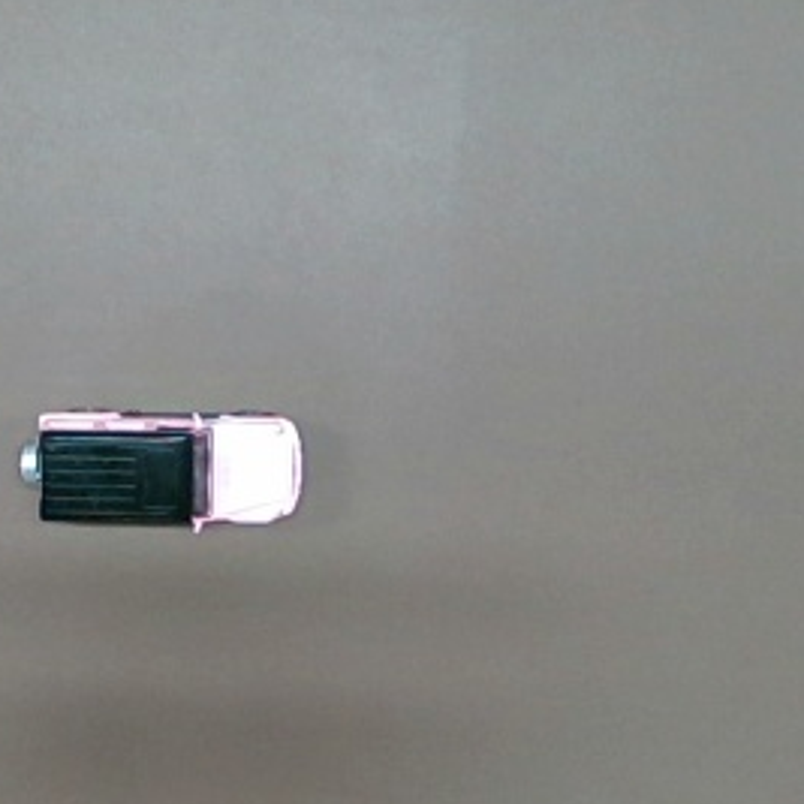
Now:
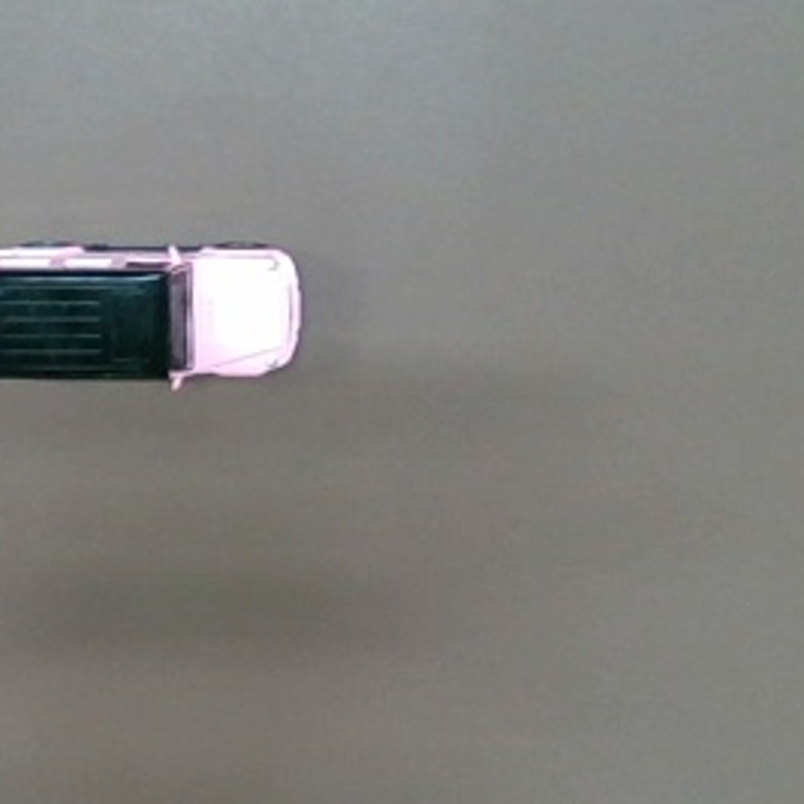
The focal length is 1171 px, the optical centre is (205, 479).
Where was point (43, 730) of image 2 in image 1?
out of view
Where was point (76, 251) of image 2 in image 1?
[114, 416]
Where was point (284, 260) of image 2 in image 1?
[289, 426]
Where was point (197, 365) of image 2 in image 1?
[214, 513]
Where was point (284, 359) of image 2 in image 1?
[288, 509]
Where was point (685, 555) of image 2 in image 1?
[641, 687]
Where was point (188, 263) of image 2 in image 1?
[209, 427]
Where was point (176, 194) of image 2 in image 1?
[198, 371]
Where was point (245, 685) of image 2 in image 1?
[252, 802]
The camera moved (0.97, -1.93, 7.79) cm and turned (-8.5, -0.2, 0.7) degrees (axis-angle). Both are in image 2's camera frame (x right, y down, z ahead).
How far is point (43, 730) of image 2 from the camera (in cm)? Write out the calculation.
In image 1: out of view, so can't triangulate
Depth by eye: about 55.2 cm
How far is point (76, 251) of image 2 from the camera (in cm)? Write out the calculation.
In image 1: (114, 416)
Lens distortion: small
With the camera's turn undone = (114, 416) rotated by (8.5, 0.2, -0.7) degrees = (115, 240)
Disparity in x = 115 - 76 = 39 px
Pixels from centre = 115 - 205 = -90 px
Depth = (focal length * move right - pixels from centre * move ahead) / disparity = (1171 * 0.97 - (-90) * 7.79) / 39 = (1135.87 - (-701.1)) / 39 = 1836.97 / 39 = 47.1 cm
